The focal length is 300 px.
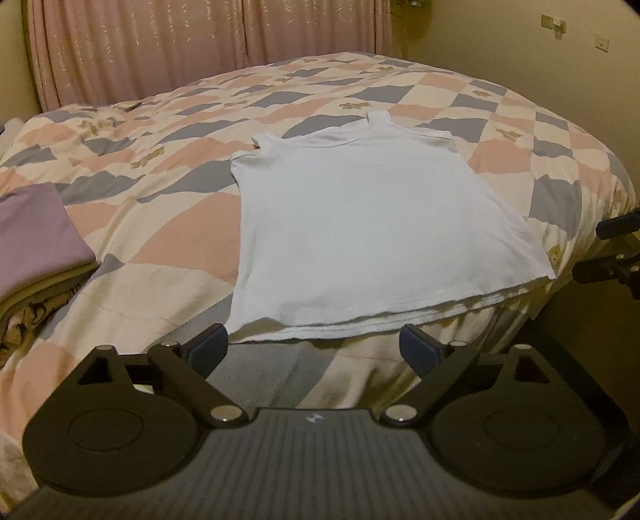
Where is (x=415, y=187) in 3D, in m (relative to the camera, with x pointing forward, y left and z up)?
(0.341, -0.126, 0.081)

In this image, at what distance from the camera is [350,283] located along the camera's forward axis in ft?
0.81

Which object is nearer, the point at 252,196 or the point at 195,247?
the point at 195,247

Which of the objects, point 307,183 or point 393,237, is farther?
point 307,183

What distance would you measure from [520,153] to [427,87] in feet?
1.34

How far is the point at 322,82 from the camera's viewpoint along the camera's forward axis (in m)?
0.91

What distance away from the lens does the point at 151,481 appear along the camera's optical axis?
0.04m

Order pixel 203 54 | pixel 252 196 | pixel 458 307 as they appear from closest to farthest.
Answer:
pixel 458 307 → pixel 252 196 → pixel 203 54

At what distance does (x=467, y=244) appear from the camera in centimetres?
27.2

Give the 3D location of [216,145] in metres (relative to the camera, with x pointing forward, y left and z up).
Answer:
(0.516, 0.182, 0.204)

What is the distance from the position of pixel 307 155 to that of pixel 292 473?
16.28 inches

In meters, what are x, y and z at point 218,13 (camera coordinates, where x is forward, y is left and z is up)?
(1.383, 0.614, 1.556)

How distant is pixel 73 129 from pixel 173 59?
1339mm

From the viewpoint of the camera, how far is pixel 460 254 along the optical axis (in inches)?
10.40

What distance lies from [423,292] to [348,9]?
92.87 inches

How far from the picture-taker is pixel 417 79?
0.75m

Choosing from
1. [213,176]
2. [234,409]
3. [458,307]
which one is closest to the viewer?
[234,409]

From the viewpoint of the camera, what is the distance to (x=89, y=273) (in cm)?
26.1

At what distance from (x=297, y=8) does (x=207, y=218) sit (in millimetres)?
2063

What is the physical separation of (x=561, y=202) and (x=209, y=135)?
649 mm

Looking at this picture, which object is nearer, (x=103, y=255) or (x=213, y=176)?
(x=103, y=255)

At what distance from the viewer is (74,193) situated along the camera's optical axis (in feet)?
1.32

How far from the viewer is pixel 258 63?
1.69m
